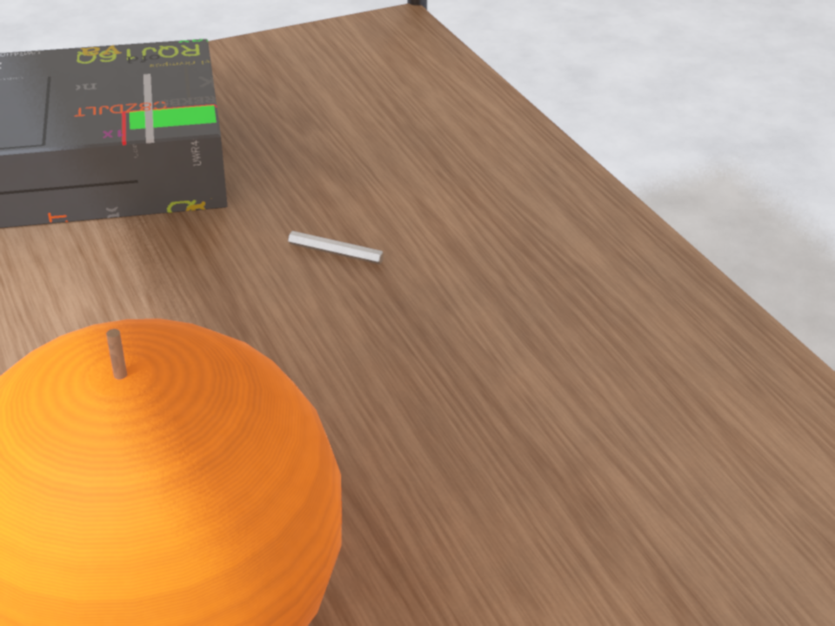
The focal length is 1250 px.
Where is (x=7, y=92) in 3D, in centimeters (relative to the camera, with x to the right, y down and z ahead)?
(-13.8, -7.4, 42.0)

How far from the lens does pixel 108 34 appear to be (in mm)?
1159

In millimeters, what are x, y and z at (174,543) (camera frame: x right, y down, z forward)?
(-43, 41, 220)

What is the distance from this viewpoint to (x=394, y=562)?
298mm

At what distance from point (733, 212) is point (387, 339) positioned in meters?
0.63

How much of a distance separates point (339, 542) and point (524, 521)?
0.07 m

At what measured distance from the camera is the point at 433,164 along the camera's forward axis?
441 millimetres

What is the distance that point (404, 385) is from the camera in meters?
0.35

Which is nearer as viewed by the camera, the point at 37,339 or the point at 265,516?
the point at 265,516

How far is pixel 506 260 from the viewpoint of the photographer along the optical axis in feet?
1.30

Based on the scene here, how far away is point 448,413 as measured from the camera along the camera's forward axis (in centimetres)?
33.9

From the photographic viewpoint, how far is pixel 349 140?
0.45m

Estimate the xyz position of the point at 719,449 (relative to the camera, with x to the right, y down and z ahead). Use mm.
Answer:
(80, 36, 330)

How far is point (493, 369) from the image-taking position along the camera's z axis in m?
0.35

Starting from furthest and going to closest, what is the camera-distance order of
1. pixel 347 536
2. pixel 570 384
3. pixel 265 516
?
pixel 570 384 > pixel 347 536 > pixel 265 516

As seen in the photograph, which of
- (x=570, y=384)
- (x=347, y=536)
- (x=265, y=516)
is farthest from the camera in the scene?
(x=570, y=384)

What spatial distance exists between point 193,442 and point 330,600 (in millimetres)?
78

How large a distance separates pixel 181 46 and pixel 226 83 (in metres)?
0.04

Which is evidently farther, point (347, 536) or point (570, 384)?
point (570, 384)

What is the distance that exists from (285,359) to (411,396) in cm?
3.9

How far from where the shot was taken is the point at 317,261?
0.39 metres
